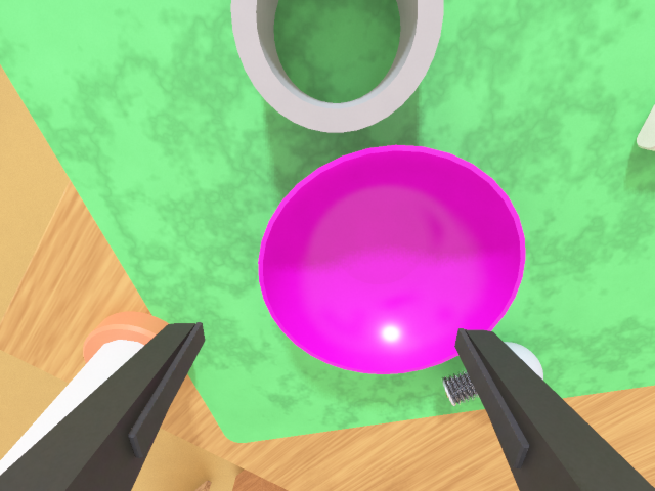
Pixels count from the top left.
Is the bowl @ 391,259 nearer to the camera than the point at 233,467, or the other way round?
The bowl @ 391,259.
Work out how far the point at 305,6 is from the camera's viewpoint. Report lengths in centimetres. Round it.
20 cm.
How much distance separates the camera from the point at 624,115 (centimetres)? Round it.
22 cm.
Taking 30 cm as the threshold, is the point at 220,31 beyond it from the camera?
No.
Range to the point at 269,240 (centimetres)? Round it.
21 cm.
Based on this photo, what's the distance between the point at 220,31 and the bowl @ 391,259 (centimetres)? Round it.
19 cm.
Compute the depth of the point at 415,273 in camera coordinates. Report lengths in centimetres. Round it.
27 cm.
